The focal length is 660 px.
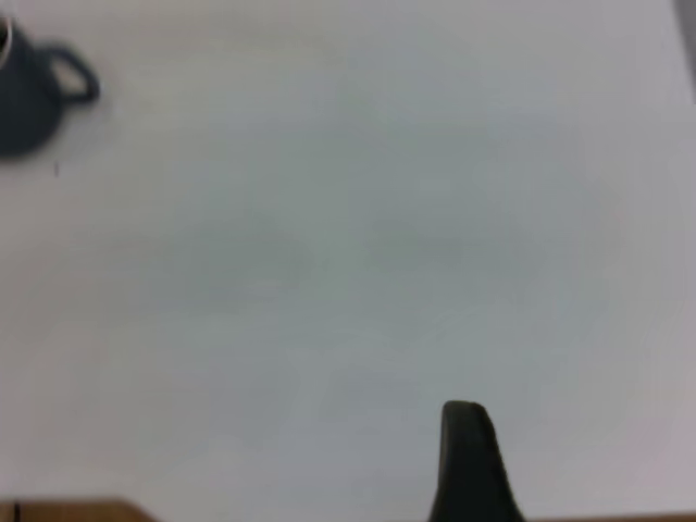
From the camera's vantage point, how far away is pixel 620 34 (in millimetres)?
582

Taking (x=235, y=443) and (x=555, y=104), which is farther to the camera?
(x=555, y=104)

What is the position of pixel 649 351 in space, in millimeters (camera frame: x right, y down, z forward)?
(220, 61, 477)

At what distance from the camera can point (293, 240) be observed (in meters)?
0.514

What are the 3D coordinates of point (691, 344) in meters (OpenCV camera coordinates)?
(0.250, 0.056, 0.479)

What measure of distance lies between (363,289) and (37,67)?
0.295m

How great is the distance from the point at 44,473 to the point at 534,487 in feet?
1.076

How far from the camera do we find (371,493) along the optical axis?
1.449ft

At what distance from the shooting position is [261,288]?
1.640 ft

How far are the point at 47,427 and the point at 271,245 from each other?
203 mm

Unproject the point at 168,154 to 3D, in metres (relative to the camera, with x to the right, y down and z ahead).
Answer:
(-0.143, -0.092, 0.544)

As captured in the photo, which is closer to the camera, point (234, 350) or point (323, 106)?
point (234, 350)

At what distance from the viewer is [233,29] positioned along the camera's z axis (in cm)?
59.0

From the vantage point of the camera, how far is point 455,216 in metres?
0.520

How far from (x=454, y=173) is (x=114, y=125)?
0.284 meters

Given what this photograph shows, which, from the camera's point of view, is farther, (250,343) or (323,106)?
(323,106)

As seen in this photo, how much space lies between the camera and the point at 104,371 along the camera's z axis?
1.566 ft

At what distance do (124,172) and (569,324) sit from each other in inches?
14.41

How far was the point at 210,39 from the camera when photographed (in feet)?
1.923

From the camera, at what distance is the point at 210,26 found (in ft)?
1.939

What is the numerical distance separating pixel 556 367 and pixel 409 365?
0.341 feet
